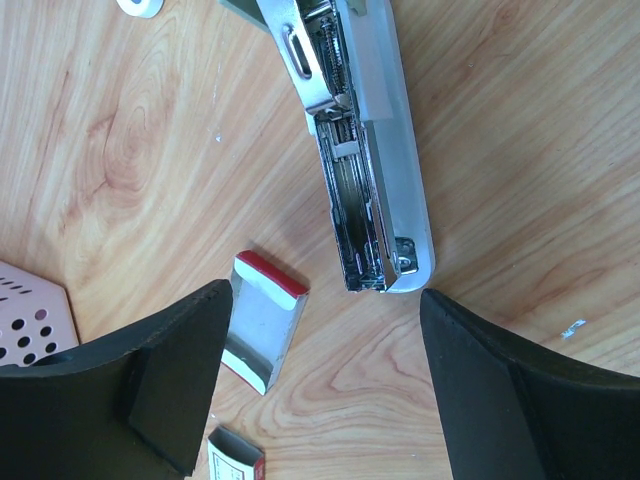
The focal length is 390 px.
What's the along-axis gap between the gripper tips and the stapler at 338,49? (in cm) The stapler at 338,49 is 2.9 centimeters ahead.
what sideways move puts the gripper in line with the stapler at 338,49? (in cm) Roughly 0.4 centimeters to the right for the stapler at 338,49.
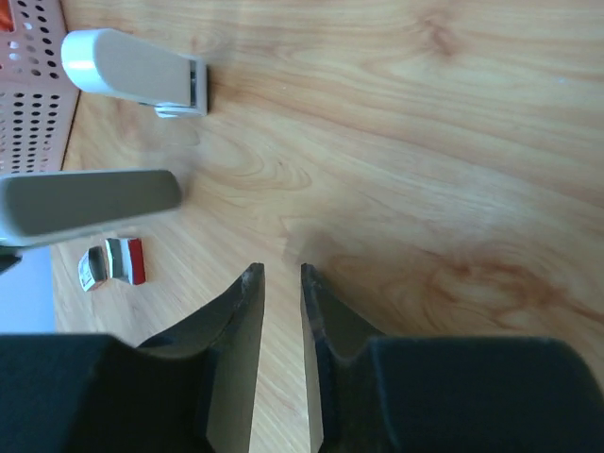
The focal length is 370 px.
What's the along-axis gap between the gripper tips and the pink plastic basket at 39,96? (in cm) The pink plastic basket at 39,96 is 26.9 centimeters ahead.
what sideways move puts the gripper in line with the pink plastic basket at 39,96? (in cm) Roughly 26.9 centimeters to the left for the pink plastic basket at 39,96.
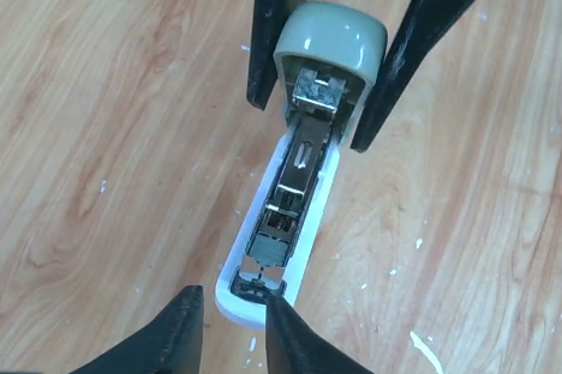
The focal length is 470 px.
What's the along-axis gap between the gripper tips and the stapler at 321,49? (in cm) The stapler at 321,49 is 3.1 centimeters ahead.
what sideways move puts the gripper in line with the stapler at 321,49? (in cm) Roughly 2.2 centimeters to the right for the stapler at 321,49.
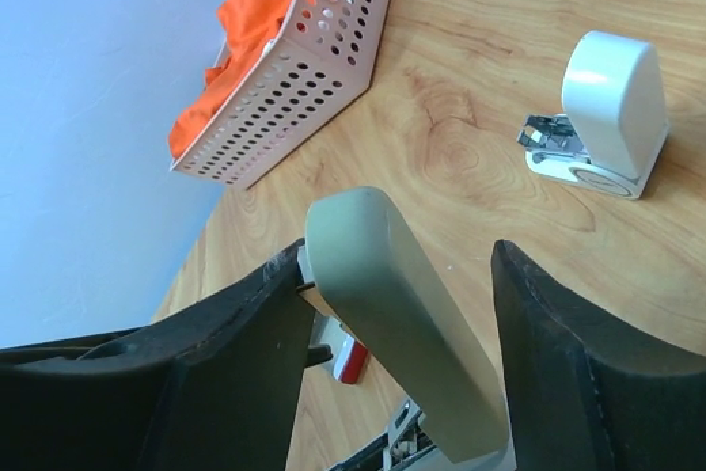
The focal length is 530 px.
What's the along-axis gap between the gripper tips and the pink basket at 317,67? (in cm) The pink basket at 317,67 is 25.3 centimeters ahead.
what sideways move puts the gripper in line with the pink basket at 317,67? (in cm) Roughly 8.1 centimeters to the left for the pink basket at 317,67.
